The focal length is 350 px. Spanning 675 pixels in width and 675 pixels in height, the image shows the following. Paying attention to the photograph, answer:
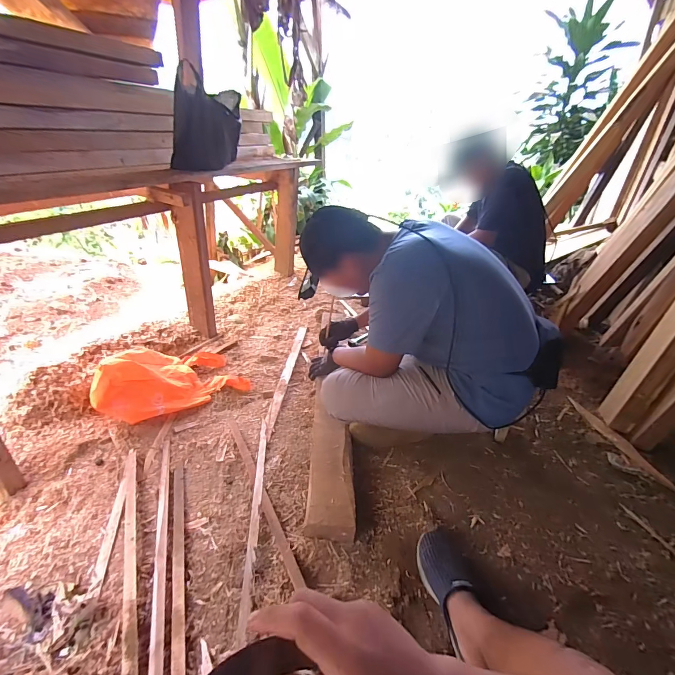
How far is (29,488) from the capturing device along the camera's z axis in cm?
96.0

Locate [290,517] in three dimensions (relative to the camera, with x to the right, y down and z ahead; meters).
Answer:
(-0.121, 0.465, 0.912)

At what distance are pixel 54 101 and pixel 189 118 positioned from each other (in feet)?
1.596

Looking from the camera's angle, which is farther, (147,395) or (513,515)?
(147,395)

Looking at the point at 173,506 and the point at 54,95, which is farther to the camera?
the point at 54,95

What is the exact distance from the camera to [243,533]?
0.871 meters

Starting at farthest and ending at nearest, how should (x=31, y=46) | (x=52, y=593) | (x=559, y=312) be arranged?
(x=559, y=312)
(x=31, y=46)
(x=52, y=593)

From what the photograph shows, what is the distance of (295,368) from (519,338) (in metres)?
0.888

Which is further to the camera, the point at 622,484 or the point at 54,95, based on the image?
the point at 54,95

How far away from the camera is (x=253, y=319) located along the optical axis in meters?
1.889

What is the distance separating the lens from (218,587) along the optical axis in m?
0.771

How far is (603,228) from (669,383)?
1672mm

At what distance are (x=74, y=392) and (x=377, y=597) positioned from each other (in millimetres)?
1110

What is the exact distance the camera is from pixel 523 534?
90.8 centimetres

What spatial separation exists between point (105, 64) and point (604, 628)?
227.7 centimetres

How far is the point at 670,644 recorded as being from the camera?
742 millimetres

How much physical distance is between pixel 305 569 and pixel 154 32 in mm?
2408

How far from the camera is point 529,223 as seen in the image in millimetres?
1829

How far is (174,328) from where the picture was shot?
5.227ft

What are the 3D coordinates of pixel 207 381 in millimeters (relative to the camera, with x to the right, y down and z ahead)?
(-516, 174, 1401)

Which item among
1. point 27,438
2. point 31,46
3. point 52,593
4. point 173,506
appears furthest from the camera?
point 31,46

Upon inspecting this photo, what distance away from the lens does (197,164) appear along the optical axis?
52.25 inches

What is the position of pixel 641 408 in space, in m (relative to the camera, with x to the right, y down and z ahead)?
(0.979, 0.229, 1.137)
